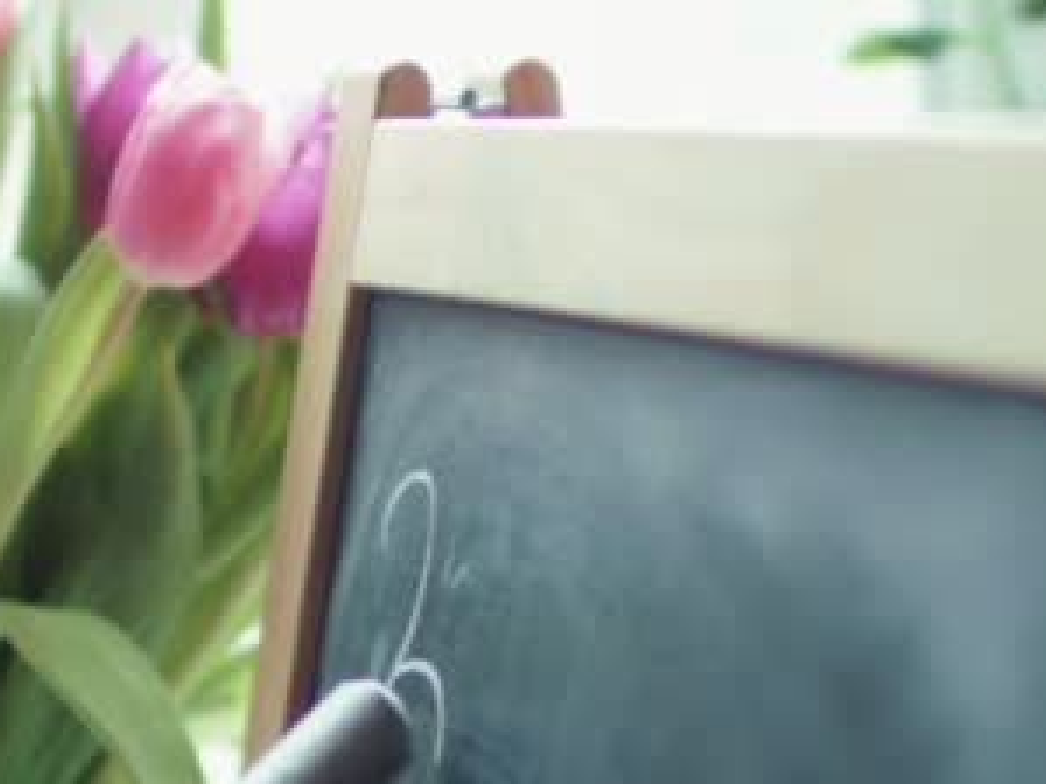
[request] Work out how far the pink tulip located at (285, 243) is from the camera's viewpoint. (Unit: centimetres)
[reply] About 121.9 centimetres.
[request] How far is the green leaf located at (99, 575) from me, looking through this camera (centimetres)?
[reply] About 125.3 centimetres.
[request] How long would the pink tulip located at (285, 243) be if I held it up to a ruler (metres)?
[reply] About 0.066 metres.
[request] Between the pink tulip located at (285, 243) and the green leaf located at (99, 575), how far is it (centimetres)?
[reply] About 11.2 centimetres.
